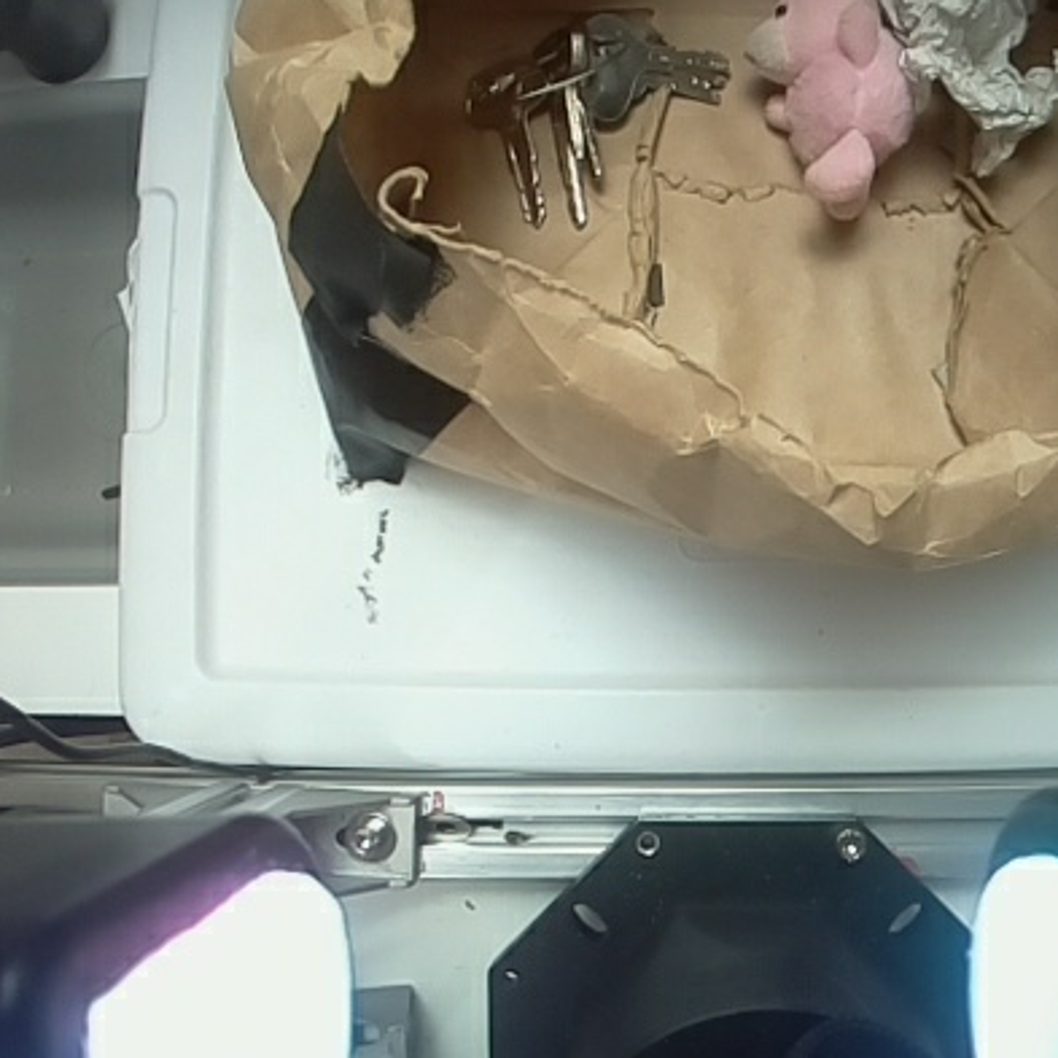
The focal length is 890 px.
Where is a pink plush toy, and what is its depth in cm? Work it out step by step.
Pixel: (846, 103)
Opposite edges: (770, 78), (897, 44)
Apparent size = √((897 - 770)² + (78 - 44)²) = 131 px
True size ≈ 3.9 cm
Distance from the camera = focal length × true size / apparent size = 890 × 3.9 / 131 = 26.5 cm
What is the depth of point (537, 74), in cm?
28.6
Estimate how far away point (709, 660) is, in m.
0.280
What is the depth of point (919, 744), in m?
0.276
